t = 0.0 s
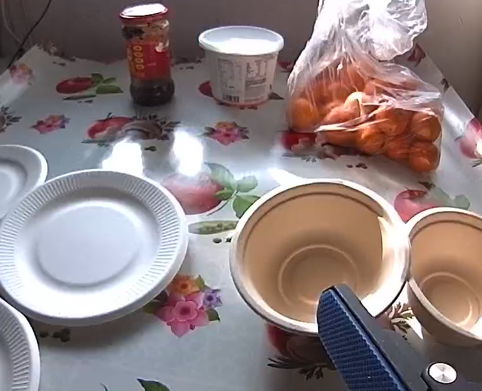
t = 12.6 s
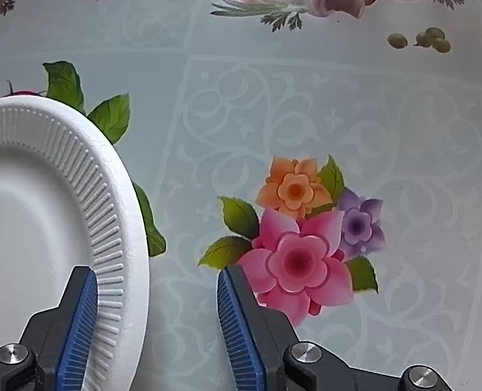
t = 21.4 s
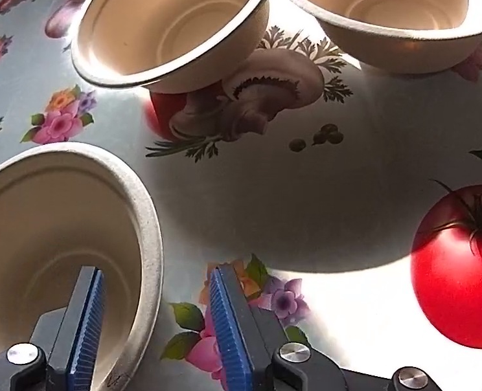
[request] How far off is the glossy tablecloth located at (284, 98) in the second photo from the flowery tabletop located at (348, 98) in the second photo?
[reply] 2.4 centimeters
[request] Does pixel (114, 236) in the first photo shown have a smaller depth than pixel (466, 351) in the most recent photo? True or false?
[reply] false
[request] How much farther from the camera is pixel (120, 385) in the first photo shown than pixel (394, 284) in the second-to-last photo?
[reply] 12.2 centimeters
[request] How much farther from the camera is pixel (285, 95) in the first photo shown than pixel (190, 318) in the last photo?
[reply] 42.3 centimeters
